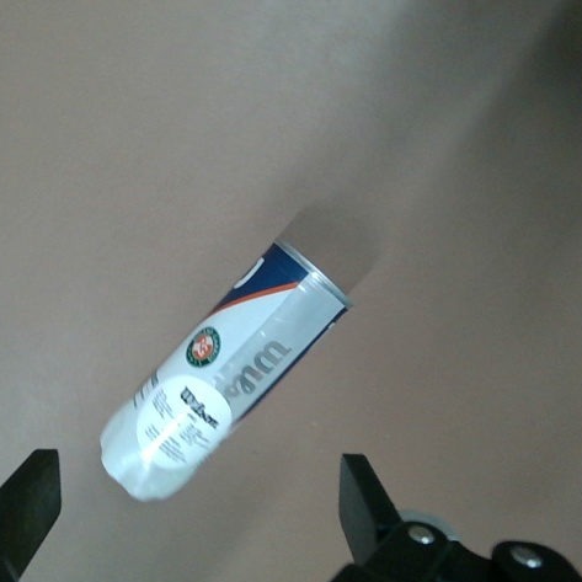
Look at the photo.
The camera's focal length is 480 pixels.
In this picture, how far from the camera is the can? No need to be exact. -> About 323 millimetres
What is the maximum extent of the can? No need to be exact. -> About 207 millimetres
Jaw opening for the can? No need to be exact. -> About 67 millimetres
